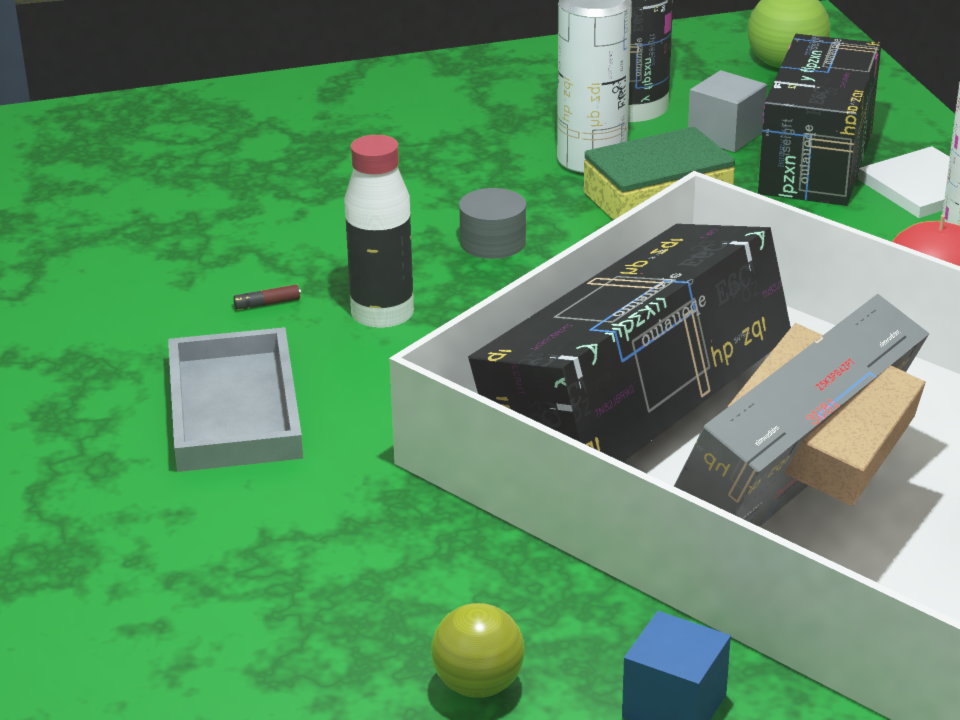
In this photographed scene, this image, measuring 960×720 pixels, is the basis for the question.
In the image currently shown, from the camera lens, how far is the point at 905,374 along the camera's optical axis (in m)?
1.076

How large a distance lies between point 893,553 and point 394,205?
15.29 inches

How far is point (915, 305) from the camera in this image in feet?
4.020

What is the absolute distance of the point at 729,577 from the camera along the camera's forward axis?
1.005 m

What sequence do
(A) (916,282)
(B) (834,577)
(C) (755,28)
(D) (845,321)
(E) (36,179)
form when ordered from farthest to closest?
(C) (755,28), (E) (36,179), (A) (916,282), (D) (845,321), (B) (834,577)

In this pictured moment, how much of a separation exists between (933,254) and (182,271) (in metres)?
0.509

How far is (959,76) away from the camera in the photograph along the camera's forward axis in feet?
12.276

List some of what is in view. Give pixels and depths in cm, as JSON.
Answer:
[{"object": "block", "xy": [728, 109], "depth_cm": 147.6}, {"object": "can", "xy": [592, 77], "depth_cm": 141.5}]

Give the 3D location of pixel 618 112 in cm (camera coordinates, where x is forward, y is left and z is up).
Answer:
(143.8, -10.3, 18.3)

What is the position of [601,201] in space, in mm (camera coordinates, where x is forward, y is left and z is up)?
(1413, -88, 115)

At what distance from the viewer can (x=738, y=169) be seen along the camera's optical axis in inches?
57.83

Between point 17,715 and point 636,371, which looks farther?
point 636,371

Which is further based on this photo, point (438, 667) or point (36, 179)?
point (36, 179)

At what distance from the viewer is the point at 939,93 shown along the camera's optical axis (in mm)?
3680

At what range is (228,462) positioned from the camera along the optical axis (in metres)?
1.156

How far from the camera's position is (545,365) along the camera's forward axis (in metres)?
1.079

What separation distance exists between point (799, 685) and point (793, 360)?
18.1cm

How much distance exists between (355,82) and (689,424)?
1.816 ft
